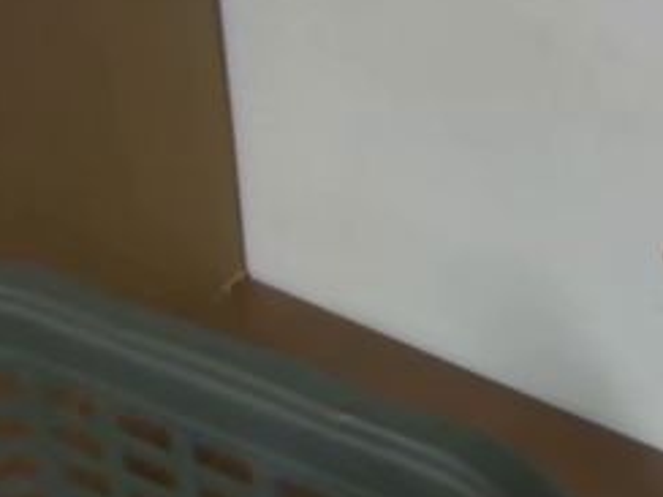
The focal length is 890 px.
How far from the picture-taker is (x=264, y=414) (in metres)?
0.310

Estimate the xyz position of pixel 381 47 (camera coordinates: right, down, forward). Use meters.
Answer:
(0.035, -0.132, 0.594)

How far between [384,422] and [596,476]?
38.1 cm

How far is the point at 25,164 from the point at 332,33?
20.6 centimetres

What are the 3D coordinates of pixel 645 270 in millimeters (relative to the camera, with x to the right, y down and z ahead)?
(208, 14, 562)

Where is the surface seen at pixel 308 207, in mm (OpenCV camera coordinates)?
(-15, -31, 716)

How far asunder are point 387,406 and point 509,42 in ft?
1.017

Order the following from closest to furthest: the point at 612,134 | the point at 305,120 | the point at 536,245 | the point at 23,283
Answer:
the point at 23,283 < the point at 612,134 < the point at 536,245 < the point at 305,120

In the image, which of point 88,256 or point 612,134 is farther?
point 88,256

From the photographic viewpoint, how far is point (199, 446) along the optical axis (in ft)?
1.144

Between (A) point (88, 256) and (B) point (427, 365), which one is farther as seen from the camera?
(B) point (427, 365)

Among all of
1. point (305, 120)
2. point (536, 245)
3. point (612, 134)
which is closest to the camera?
point (612, 134)

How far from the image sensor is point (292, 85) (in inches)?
25.88

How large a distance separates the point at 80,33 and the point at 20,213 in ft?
0.368

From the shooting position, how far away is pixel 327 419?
0.301 meters

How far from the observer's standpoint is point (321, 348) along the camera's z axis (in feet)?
2.396

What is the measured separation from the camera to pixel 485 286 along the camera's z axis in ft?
2.140

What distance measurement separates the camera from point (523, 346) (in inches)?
26.05

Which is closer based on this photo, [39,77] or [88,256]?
[39,77]

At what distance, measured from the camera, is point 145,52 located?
61.1 cm

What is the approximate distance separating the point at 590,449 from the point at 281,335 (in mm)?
269

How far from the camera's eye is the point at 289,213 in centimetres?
73.0

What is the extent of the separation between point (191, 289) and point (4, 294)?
0.390 m
